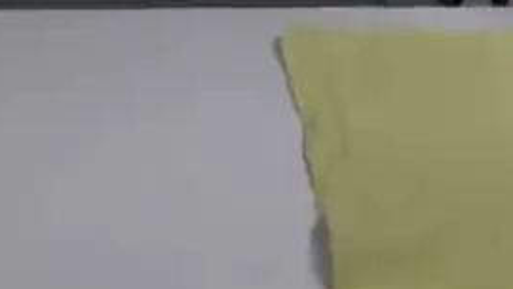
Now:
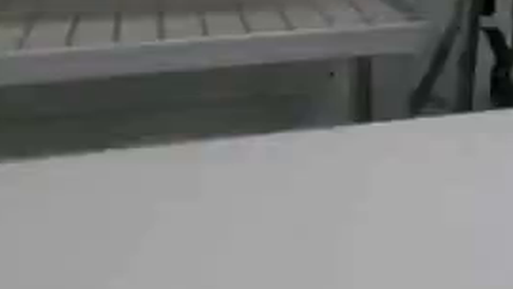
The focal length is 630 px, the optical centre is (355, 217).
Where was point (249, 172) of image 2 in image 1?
[223, 23]
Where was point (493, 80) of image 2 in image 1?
hidden
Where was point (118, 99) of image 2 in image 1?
hidden
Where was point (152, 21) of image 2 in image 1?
out of view
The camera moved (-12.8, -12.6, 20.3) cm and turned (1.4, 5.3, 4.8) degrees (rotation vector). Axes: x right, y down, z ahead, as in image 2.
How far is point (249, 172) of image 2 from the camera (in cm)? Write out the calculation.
In image 1: (223, 23)
Lens distortion: small
With the camera's turn undone = (223, 23) rotated by (-1.4, -5.3, -4.8) degrees = (146, 49)
Shift in y = 49 - 172 = -123 px
Pixels from centre = 49 - 217 = -168 px
Depth = (focal length · move down - pixels from centre · move ahead) / shift = (630 · (-12.6) - (-168) · 20.3) / (-123) = (-7938 - (-3410.4)) / (-123) = -4527.6 / (-123) = 36.8 cm
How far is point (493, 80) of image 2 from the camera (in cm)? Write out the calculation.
In image 1: hidden, so can't triangulate
Depth by eye ≈ 112.6 cm
